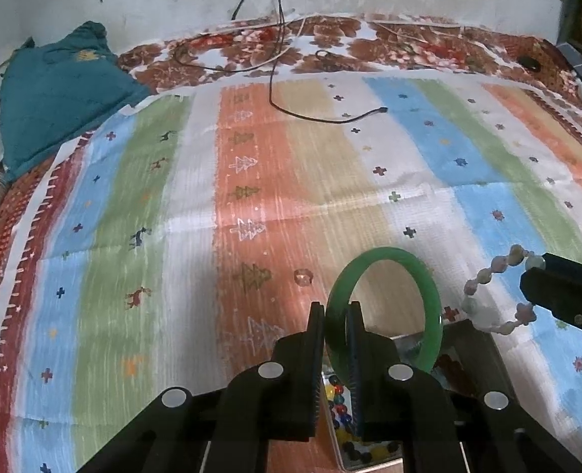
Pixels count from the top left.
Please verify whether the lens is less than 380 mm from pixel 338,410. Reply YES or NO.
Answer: YES
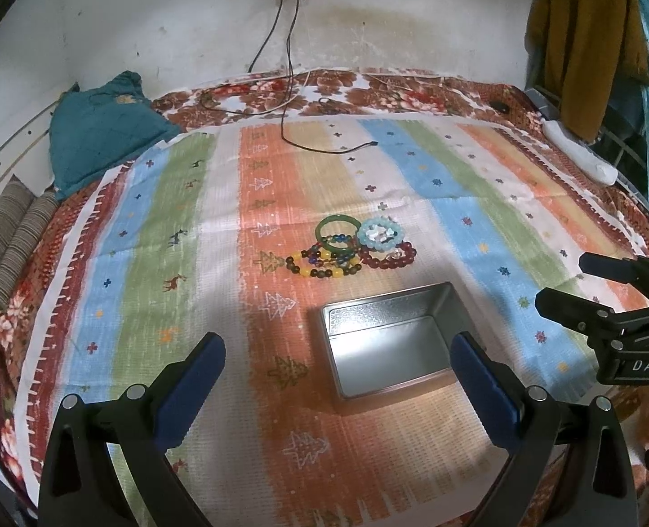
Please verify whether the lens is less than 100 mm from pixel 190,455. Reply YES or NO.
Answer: NO
